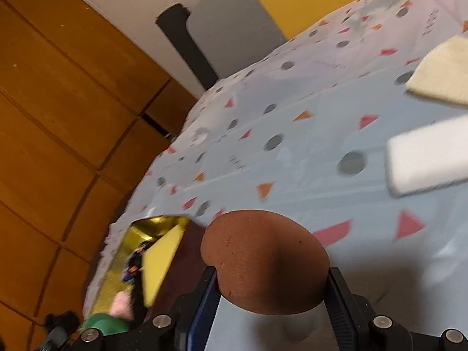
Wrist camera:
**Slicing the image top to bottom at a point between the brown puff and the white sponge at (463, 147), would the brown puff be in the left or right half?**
left

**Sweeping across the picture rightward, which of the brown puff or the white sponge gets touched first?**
the brown puff

